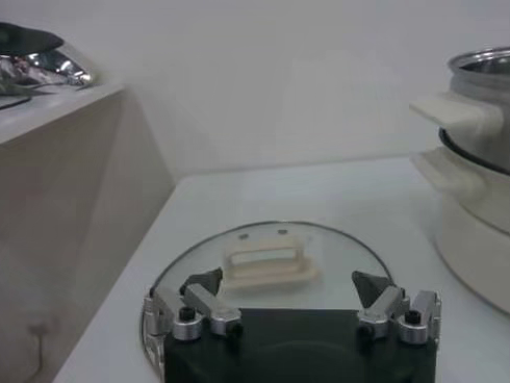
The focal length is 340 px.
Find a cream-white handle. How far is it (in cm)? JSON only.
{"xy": [459, 113], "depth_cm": 27.7}
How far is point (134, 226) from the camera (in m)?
0.787
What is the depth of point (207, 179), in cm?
68.1
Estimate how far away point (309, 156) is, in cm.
69.9
